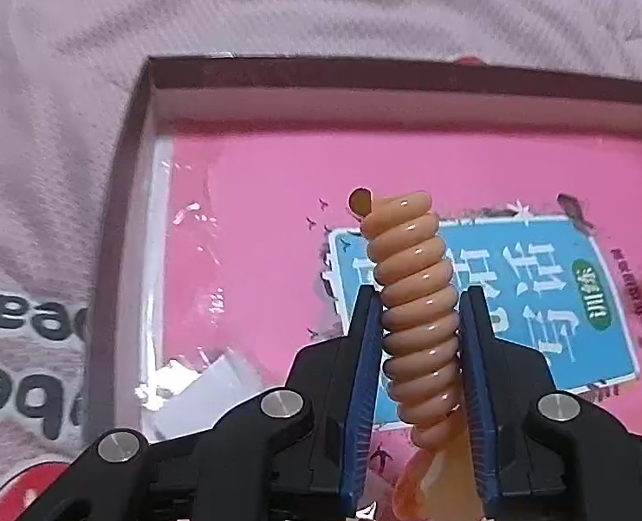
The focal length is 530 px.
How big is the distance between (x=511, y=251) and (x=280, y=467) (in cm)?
17.2

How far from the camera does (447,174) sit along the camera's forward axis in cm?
24.2

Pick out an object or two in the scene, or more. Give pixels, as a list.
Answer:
- peach spiral hair tie (413, 308)

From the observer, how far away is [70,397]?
171 millimetres

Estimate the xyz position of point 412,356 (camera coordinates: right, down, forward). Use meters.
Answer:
(0.019, 0.021, 0.112)

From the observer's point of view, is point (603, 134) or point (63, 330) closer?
point (63, 330)

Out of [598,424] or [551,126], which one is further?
[551,126]

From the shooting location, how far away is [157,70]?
0.216 metres

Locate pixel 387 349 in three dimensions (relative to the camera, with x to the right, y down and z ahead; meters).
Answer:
(0.014, 0.019, 0.114)

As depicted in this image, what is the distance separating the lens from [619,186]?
0.824 feet

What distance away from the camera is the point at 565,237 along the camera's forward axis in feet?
0.745

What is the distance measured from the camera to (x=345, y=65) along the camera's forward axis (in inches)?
9.02

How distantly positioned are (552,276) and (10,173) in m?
0.241

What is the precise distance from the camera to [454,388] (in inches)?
4.40

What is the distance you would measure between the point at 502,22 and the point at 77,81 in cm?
25.4

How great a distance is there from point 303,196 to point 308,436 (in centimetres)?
15.6

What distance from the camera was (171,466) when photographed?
7.9cm
